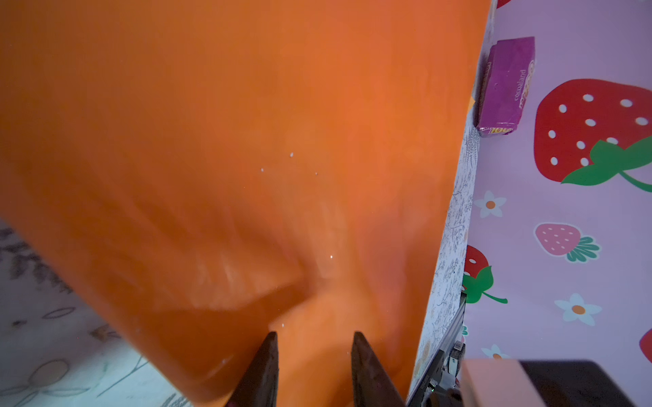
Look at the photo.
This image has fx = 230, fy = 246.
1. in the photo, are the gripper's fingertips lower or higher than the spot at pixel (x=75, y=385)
higher
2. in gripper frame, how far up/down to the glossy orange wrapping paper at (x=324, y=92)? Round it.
up by 9 cm
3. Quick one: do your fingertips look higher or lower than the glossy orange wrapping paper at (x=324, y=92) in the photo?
lower
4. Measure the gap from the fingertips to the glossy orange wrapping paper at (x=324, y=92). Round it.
10 cm
